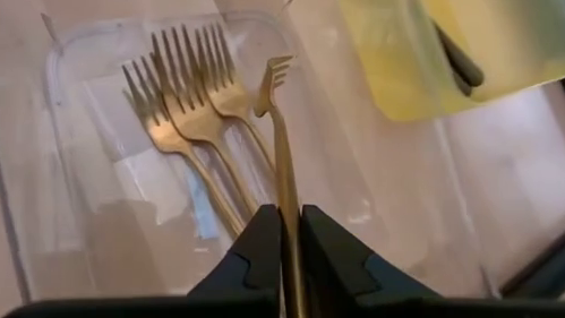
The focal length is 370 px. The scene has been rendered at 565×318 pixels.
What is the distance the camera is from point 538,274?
275 mm

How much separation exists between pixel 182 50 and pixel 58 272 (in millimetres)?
133

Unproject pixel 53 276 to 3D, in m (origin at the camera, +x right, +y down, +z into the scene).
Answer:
(-0.110, 0.056, 0.166)

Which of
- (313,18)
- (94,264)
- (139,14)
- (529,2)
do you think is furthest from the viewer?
(529,2)

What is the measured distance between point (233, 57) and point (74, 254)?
140mm

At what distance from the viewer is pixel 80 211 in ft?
0.577

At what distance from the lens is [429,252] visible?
254mm

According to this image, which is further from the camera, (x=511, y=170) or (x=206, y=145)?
(x=511, y=170)

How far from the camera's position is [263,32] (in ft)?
0.767

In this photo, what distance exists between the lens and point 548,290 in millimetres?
272

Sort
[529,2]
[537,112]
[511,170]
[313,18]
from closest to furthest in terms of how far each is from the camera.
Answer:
[313,18]
[529,2]
[511,170]
[537,112]

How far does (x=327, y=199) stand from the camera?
230 mm

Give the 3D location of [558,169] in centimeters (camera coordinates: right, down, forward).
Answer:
(23.0, 0.9, 31.9)

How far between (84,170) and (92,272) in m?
0.051

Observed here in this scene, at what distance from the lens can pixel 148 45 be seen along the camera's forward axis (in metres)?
0.203

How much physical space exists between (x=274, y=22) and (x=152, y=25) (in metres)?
0.077

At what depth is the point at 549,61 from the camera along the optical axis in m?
0.263

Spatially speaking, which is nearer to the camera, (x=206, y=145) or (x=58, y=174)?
(x=58, y=174)

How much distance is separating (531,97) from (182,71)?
29.5 cm

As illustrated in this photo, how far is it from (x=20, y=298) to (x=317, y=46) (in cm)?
21.9

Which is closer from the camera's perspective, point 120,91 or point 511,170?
point 120,91

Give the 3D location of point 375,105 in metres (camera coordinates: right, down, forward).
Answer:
(0.063, -0.036, 0.257)

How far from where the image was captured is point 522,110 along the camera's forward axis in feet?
1.045
